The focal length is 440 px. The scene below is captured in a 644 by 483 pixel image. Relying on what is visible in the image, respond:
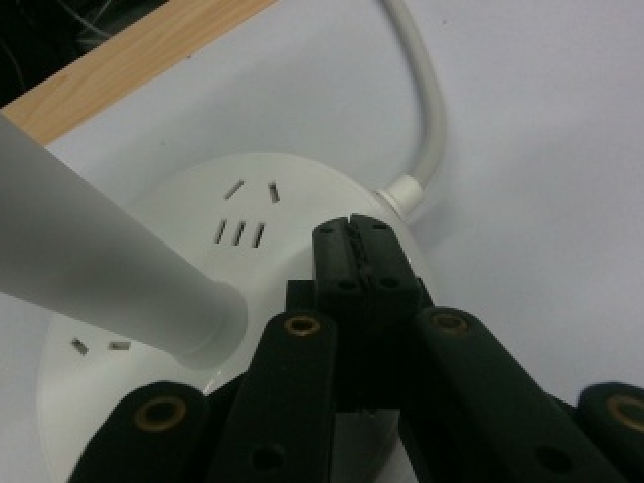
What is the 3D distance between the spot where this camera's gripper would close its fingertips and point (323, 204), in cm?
2.1

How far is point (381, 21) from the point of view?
0.19 metres

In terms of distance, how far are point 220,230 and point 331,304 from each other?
0.206 ft

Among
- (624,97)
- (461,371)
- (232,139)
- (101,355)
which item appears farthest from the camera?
(232,139)

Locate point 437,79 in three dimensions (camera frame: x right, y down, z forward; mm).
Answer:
(45, -63, 170)

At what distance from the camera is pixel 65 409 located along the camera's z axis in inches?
4.66

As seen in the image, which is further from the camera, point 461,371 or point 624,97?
point 624,97

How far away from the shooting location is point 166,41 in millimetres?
263

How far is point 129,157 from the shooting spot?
0.20 meters

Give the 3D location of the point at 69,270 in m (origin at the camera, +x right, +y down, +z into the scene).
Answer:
(-0.041, 0.005, 0.068)

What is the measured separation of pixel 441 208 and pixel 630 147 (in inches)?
2.34

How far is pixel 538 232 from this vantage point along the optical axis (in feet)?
0.44

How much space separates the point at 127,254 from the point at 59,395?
72 millimetres

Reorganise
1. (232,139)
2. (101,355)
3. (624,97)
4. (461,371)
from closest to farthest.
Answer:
(461,371) < (101,355) < (624,97) < (232,139)

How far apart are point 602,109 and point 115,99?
0.794 ft

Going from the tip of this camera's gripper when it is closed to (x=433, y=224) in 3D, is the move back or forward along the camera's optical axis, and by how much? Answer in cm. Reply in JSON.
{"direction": "forward", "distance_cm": 3.2}

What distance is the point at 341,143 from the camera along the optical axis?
0.17 meters

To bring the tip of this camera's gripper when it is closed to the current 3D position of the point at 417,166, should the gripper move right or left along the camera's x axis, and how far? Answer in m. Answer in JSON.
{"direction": "right", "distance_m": 0.028}

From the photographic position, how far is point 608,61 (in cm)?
15.3

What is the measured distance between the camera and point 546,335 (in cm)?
12.2

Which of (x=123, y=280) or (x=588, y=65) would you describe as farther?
(x=588, y=65)

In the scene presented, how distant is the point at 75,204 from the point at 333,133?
121mm

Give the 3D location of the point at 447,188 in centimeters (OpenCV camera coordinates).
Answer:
(4.3, -1.8, 15.0)

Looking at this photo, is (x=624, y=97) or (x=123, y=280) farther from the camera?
(x=624, y=97)

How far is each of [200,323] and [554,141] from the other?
0.12m

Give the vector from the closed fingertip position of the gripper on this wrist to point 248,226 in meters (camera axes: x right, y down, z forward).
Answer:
(-0.027, -0.012, 0.013)

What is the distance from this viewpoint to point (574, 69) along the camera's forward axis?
15.5cm
